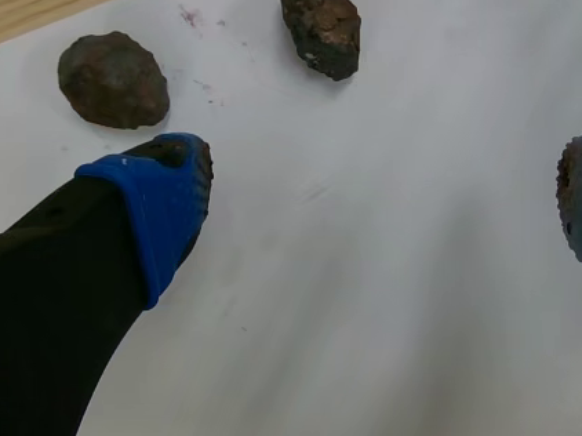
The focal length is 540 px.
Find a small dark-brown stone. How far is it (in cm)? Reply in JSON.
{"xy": [112, 82], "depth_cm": 13.7}
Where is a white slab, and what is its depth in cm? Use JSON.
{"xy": [382, 312], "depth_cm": 18.4}
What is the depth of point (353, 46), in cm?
14.7
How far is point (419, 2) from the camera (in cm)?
16.5
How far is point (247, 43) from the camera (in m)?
0.16
